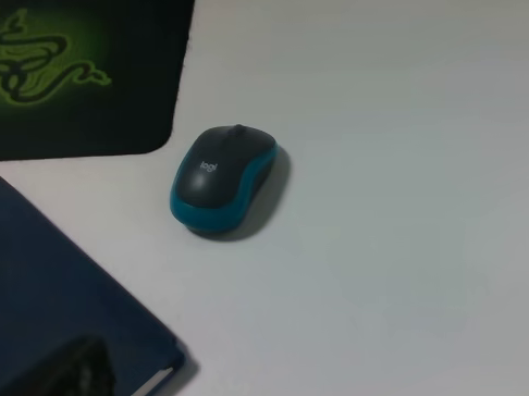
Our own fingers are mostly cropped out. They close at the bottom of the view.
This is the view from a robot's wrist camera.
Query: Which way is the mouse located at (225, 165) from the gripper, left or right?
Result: Left.
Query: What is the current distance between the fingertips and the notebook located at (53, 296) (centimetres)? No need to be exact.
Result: 35cm.
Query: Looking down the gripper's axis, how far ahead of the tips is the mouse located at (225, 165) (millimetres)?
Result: 315mm.
